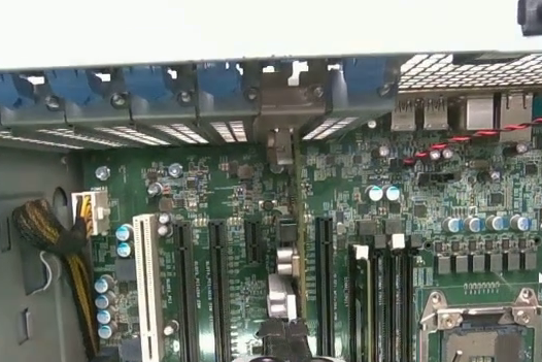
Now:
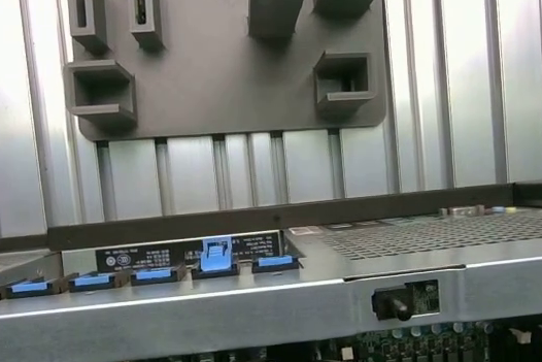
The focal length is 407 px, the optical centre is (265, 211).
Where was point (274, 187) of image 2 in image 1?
hidden
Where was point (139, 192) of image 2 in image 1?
hidden
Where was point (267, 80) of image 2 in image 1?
out of view
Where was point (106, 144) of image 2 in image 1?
hidden
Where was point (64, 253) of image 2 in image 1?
hidden
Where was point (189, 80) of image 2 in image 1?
out of view
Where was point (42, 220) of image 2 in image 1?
hidden
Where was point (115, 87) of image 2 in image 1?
out of view
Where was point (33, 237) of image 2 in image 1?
hidden
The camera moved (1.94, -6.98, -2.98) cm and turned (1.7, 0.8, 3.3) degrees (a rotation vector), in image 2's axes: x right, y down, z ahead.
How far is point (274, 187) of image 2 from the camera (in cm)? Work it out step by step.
Same point in image 1: hidden, so can't triangulate
Estimated depth ≈ 28.2 cm
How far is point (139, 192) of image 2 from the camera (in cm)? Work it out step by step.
Same point in image 1: hidden, so can't triangulate
Estimated depth ≈ 27.8 cm
